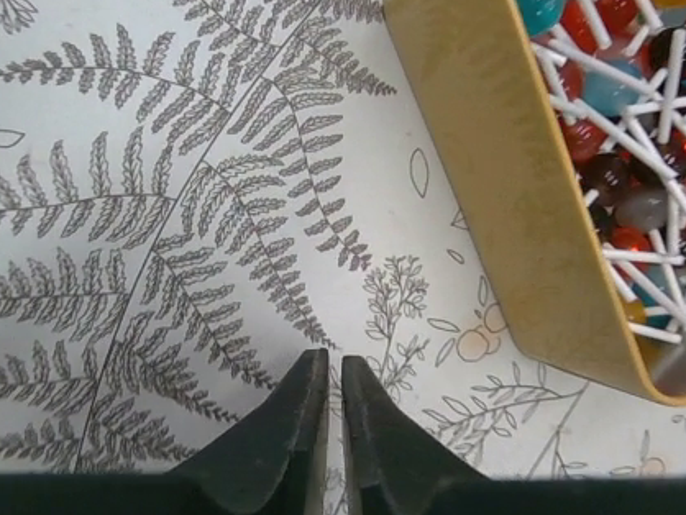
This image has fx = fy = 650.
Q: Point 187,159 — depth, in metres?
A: 0.153 m.
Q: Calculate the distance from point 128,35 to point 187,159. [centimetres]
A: 3.1 cm.
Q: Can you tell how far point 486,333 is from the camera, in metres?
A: 0.178 m.
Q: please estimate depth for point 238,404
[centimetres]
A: 15.9 cm.
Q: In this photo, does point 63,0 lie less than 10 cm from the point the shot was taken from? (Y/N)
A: N.
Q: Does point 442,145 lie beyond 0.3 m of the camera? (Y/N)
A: N.
